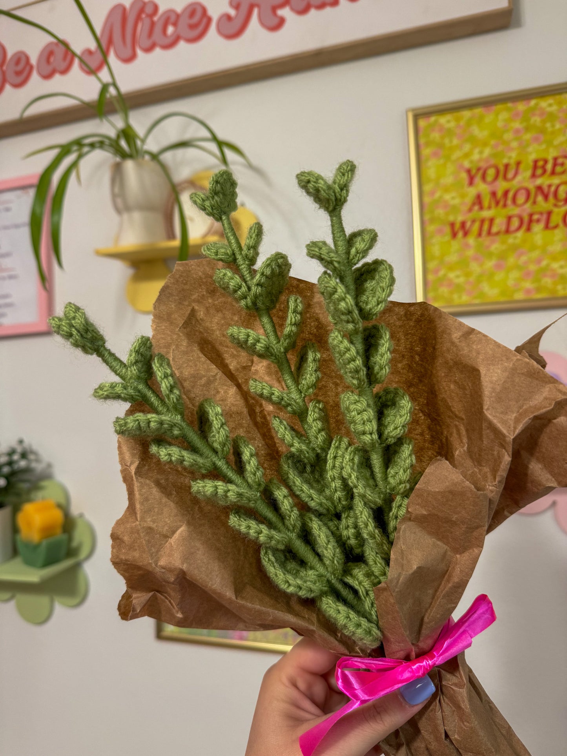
Query: Need depth of the green crochet stem @ 358,341 from the camera. I need it in millimeters. A rough figure will do. Leave out the unit.
Result: 355
Query: Which of these is closer to the viewer: the green yarn leaf sprig @ 318,467 or the yellow candle?
Result: green yarn leaf sprig
Query: Please tell me the depth of the gold frame on lower wall @ 230,638 as seen from the camera. I need it in millimeters. A rough figure will do. Leave out the unit.
Result: 778
Query: Would the white plant pot @ 140,201 be more than 1400 mm from the camera in this shot? Write 1 for yes and 0 for no.
Result: 0
Query: How far apart are the white plant pot @ 140,201 and the yellow candle @ 40,520 in real space, point to point? I need it in millimeters. A rough figure will do. Leave out the unit.
Result: 416
Query: Tell me how far into the scene the point at 222,88 sits, measured from the camera. I need it in millimeters. A rough figure will do. Leave out the unit.
Result: 764
Query: How far into the scene is the point at 556,182, counting from the camera? I need it in millimeters. A rough figure will do. Leave out the unit.
Result: 656
Query: Between the gold frame on lower wall @ 230,638 and the green yarn leaf sprig @ 318,467, what's the distance? I need it in millimeters. A rough figure will do. Leave out the unit.
Result: 484
